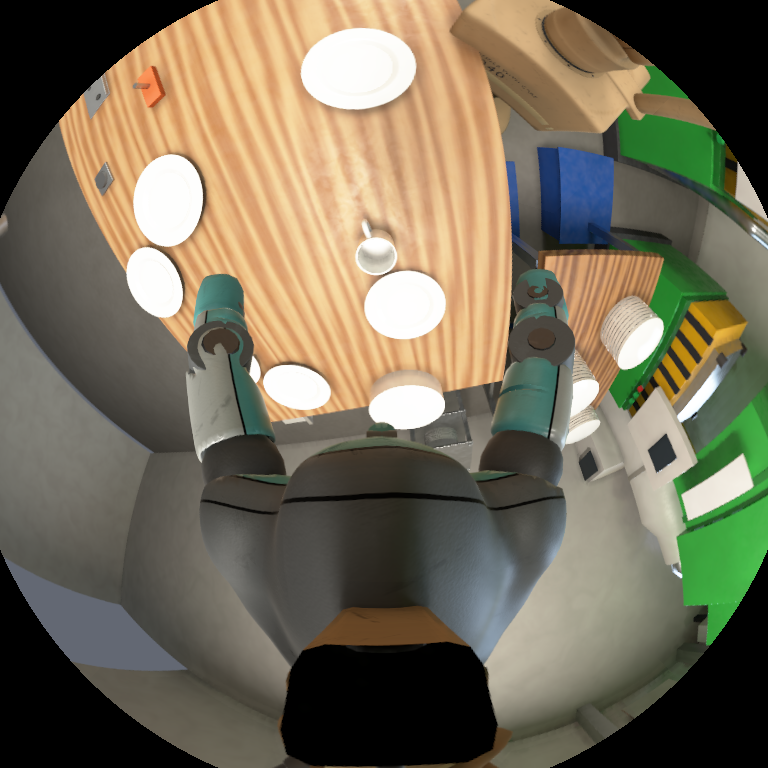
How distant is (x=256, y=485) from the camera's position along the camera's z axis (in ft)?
0.158

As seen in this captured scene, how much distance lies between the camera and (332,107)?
0.272 meters

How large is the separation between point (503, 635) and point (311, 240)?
2868 mm

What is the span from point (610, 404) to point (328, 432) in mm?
3108

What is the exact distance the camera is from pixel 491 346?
30.82 inches

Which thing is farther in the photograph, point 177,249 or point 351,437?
point 351,437

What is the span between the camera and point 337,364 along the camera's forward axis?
0.834m

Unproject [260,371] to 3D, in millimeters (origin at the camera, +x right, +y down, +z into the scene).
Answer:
(-452, -46, 847)

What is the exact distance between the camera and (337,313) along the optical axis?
0.680 m

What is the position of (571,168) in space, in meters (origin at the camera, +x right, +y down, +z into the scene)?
(0.948, -1.089, 0.676)

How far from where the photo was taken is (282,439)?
308.0 cm

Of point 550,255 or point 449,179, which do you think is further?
point 550,255

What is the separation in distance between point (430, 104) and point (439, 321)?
56.9 centimetres

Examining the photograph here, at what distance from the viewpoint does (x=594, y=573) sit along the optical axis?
1.249 metres

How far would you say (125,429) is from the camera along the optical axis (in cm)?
318.4

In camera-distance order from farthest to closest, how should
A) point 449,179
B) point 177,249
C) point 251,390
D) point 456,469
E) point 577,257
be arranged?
point 577,257 → point 177,249 → point 449,179 → point 251,390 → point 456,469

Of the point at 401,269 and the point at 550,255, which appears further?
the point at 550,255

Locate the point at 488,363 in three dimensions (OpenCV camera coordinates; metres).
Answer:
(0.372, -0.073, 0.844)

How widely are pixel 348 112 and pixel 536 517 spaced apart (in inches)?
24.55

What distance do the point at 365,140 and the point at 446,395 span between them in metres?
1.949

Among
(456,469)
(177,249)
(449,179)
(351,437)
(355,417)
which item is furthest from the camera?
(351,437)

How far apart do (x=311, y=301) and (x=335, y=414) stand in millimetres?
2088

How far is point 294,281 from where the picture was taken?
1.949 ft
